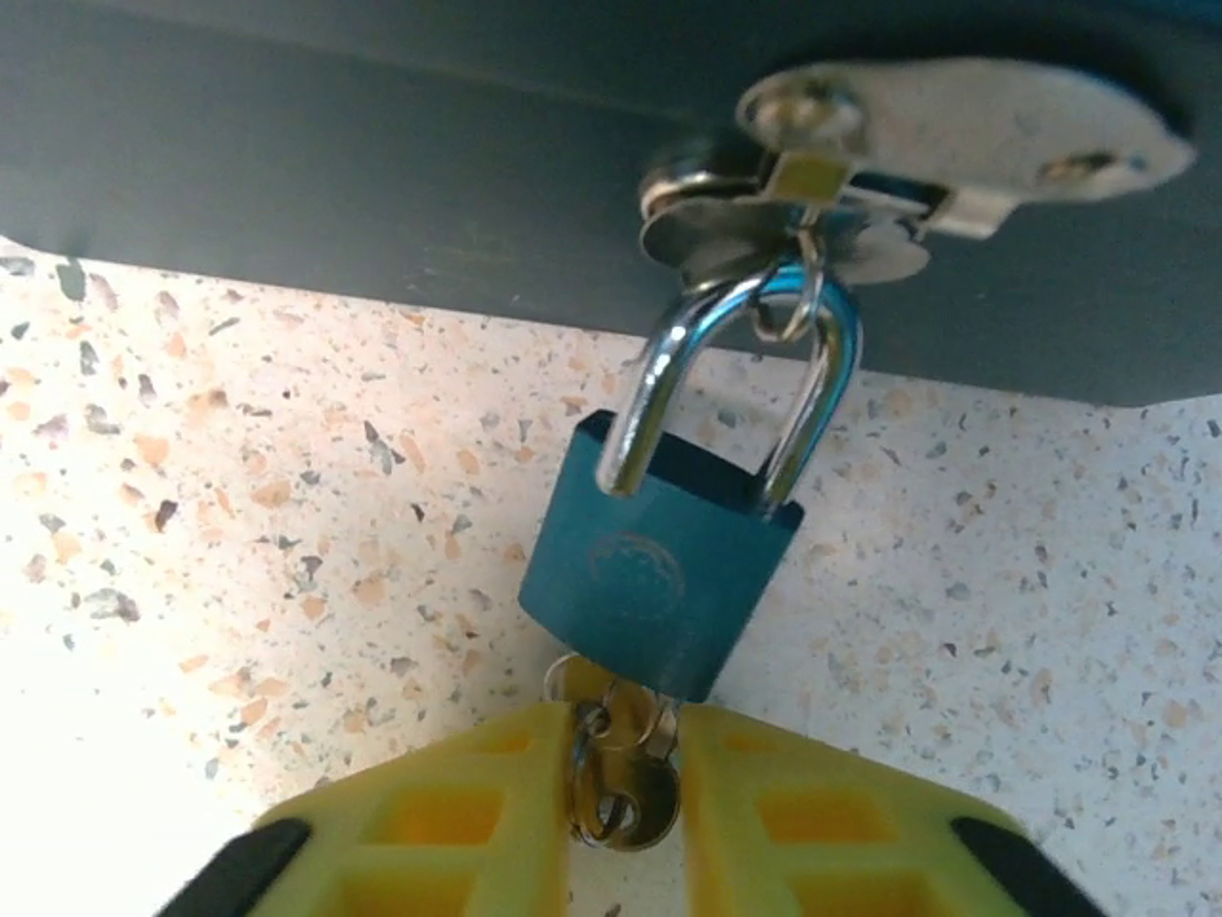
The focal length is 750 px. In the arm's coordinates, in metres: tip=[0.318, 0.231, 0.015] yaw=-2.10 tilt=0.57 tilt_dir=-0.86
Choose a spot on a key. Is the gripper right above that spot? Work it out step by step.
Key: pixel (611, 763)
Spot straight below the gripper: (623, 741)
Gap right in the picture ≈ -0.002 m
Gap up in the picture ≈ -0.003 m
Picture right, in the arm's axes = (cos(yaw), sin(yaw)) = (cos(-2.10), sin(-2.10)) = (-0.505, -0.863)
Picture up, in the arm's axes = (-sin(yaw), cos(yaw)) = (0.863, -0.505)
Move = gap right * picture right + gap up * picture up = -0.002 * (-0.505, -0.863) + (-0.003) * (0.863, -0.505) = (-0.002, 0.003) m
New position = tip + move = (0.318, 0.231) + (-0.002, 0.003) = (0.316, 0.234) m
Distance to move = sqrt((-0.002)^2 + 0.003^2) = 0.004 m
Lined up (within 0.02 m)? 0.004 < 0.02, so yes
